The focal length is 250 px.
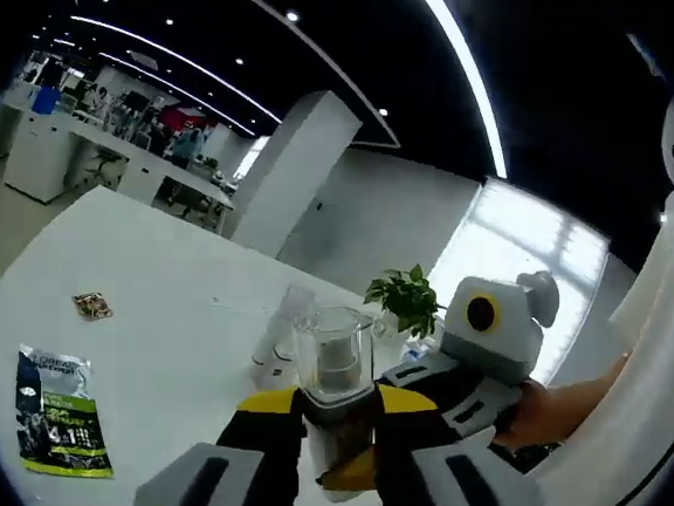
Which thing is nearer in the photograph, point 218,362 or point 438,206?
point 218,362

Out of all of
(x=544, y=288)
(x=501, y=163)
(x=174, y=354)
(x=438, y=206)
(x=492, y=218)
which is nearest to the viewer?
(x=544, y=288)

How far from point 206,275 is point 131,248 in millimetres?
234

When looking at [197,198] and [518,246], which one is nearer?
[518,246]

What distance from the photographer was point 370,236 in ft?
10.340

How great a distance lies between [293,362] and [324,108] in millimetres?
2916

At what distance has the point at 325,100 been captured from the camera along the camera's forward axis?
8.314 feet

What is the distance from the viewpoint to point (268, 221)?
9.373 ft

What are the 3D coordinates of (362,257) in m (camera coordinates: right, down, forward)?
(0.317, 0.051, 3.113)

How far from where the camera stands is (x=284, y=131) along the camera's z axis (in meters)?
2.713

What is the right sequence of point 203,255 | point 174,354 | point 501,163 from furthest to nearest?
1. point 501,163
2. point 203,255
3. point 174,354

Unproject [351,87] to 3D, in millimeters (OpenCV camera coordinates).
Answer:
(170, -1902, 2367)

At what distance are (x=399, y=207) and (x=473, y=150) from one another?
1.268 metres

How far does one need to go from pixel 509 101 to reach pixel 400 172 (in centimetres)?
186.5

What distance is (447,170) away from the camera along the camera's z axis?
9.306 ft

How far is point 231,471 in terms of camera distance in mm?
42

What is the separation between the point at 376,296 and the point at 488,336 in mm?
1093

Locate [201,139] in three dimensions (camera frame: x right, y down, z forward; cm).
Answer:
(-225.9, -196.5, 342.6)

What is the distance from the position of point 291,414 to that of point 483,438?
0.342 ft

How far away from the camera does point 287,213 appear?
294.4 centimetres

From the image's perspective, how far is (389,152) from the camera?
3.470 m

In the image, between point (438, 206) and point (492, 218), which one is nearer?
point (492, 218)

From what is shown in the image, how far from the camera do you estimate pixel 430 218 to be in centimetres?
277.6
